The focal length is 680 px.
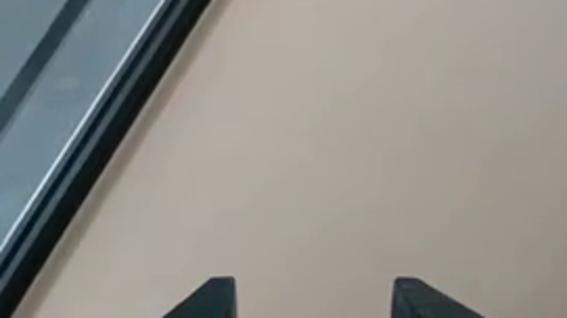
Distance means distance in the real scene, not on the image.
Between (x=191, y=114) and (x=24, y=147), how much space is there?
144.8cm

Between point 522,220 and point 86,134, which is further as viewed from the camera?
point 86,134

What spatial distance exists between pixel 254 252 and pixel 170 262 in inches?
2.06

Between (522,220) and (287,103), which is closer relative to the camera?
(522,220)

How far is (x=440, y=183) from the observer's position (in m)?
0.367

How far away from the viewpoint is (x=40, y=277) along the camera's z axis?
420 millimetres

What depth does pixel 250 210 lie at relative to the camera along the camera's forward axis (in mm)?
395

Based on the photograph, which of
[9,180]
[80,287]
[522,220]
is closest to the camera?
[522,220]

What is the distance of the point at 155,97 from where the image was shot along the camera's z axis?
460 mm

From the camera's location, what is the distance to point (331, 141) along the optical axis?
399mm

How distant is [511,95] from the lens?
1.241 ft

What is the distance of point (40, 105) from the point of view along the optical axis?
71.20 inches

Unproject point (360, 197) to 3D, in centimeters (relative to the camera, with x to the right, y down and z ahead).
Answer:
(4.2, 2.2, 37.7)

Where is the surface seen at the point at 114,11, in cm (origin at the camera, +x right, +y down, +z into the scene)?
(-47.6, -41.1, 189.5)

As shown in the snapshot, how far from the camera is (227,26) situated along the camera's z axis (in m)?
0.470

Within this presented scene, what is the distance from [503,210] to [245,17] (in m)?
0.219

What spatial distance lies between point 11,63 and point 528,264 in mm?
1871

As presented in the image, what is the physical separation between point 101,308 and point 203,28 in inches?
8.06

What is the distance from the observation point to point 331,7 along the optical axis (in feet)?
1.471

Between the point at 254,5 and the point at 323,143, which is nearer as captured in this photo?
the point at 323,143

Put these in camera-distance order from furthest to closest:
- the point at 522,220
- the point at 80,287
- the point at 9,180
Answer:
the point at 9,180 → the point at 80,287 → the point at 522,220

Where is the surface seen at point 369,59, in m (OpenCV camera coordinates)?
(0.052, -0.060, 0.419)
